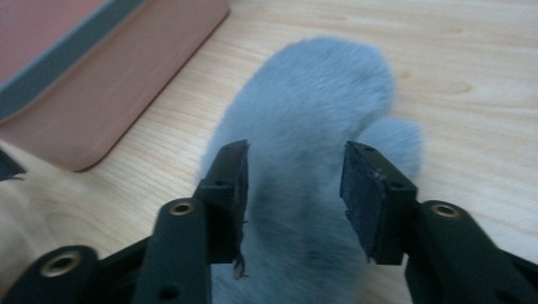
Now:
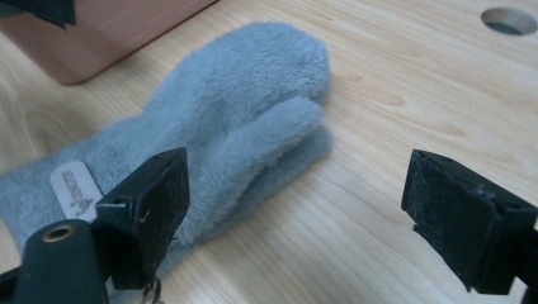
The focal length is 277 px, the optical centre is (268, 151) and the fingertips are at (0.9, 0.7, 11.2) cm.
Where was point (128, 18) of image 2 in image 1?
[129, 78]
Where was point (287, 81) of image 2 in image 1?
[361, 103]
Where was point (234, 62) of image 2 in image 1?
[297, 100]
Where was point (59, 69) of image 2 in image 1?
[69, 157]
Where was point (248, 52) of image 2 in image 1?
[305, 82]
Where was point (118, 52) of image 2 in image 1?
[128, 117]
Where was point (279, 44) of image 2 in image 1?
[333, 63]
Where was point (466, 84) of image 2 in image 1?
[532, 44]
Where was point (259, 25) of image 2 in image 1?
[297, 47]
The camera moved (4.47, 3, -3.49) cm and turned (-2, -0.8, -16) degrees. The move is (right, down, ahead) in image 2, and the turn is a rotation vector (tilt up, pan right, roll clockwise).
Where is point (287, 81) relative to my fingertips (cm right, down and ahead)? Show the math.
In image 1: (361, 103)
Lens distortion: small
Without the rotation = (361, 103) rotated by (2, 0.8, 16) degrees = (377, 121)
Parallax in x = 377 - 287 = 90 px
Pixels from centre = 377 - 268 = 109 px
Depth = (focal length · move right - pixels from centre · move ahead) / parallax = (277 · 4.47 - 109 · (-3.49)) / 90 = (1238.19 - (-380.41)) / 90 = 1618.6 / 90 = 18.0 cm
Right of the camera = (x - centre x) · depth / focal length = (287 - 268) · 18.0 / 277 = 1.2 cm
Down from the camera = (y - centre y) · depth / focal length = (81 - 151) · 18.0 / 277 = -4.5 cm
Offset = (right, down, depth) - fingertips = (1.2, -4.5, 18.0) - (0.9, 0.7, 11.2) = (0.3, -5.2, 6.8) cm
Is that point where the fingertips would close? no
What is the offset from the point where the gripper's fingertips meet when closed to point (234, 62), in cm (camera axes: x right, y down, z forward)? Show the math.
In image 1: (297, 100)
Lens distortion: small
Without the rotation = (297, 100) rotated by (2, 0.8, 16) degrees = (315, 101)
Parallax in x = 315 - 234 = 81 px
Pixels from centre = 315 - 268 = 47 px
Depth = (focal length · move right - pixels from centre · move ahead) / parallax = (277 · 4.47 - 47 · (-3.49)) / 81 = (1238.19 - (-164.03)) / 81 = 1402.22 / 81 = 17.3 cm
Right of the camera = (x - centre x) · depth / focal length = (234 - 268) · 17.3 / 277 = -2.1 cm
Down from the camera = (y - centre y) · depth / focal length = (62 - 151) · 17.3 / 277 = -5.6 cm
Offset = (right, down, depth) - fingertips = (-2.1, -5.6, 17.3) - (0.9, 0.7, 11.2) = (-3.0, -6.3, 6.1) cm
Is that point where the fingertips would close? no
